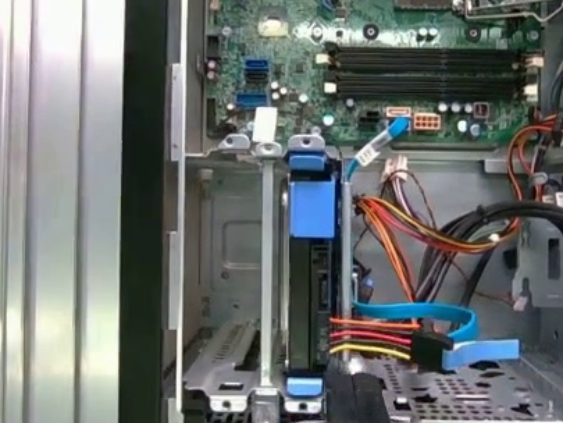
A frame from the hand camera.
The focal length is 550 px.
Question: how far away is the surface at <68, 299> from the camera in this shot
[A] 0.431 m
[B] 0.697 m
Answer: A

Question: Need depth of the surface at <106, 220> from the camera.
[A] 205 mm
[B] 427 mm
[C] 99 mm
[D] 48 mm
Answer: B

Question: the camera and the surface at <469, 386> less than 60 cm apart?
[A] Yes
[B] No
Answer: A

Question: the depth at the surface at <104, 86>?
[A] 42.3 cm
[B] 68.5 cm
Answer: A

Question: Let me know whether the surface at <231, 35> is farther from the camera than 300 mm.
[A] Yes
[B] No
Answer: A

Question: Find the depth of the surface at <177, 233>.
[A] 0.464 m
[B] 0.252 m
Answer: B

